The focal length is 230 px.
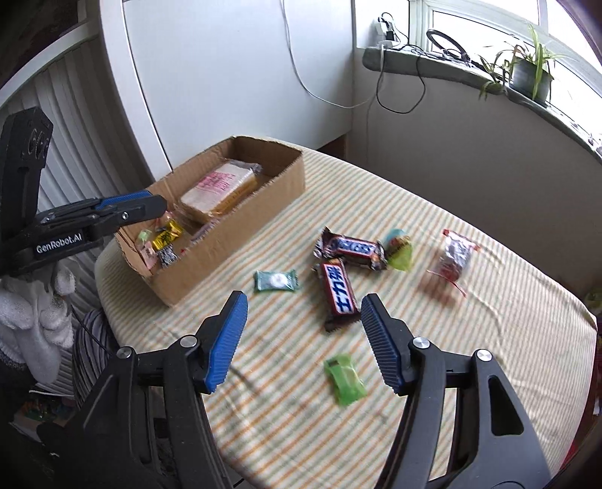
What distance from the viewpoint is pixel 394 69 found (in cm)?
50.7

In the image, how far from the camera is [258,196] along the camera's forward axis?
255mm

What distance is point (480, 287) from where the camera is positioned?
217mm

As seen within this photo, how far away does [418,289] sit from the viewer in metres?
0.23

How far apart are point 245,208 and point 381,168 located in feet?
2.18

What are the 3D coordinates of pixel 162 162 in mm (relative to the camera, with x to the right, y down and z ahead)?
(-256, -137, 353)

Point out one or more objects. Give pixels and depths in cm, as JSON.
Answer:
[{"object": "teal candy", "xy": [276, 280], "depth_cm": 24.5}, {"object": "foil bag", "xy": [455, 260], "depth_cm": 21.5}, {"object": "green candy", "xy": [345, 380], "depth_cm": 17.1}, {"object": "box", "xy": [240, 226], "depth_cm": 26.0}, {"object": "green jelly cup", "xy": [400, 250], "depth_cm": 24.3}]

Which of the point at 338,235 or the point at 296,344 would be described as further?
the point at 338,235

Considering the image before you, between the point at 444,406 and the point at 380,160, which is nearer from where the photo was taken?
the point at 444,406

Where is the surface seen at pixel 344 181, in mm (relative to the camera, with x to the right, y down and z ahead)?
(67, -89, 357)

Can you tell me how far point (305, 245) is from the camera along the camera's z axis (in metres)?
0.28

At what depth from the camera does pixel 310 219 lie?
31.0 centimetres

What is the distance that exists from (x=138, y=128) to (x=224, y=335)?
1.258 ft

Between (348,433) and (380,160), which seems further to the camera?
(380,160)

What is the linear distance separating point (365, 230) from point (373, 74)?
57.8 cm

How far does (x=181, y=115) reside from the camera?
1.111 ft

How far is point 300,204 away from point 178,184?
0.20 metres

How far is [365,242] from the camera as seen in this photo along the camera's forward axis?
258 mm
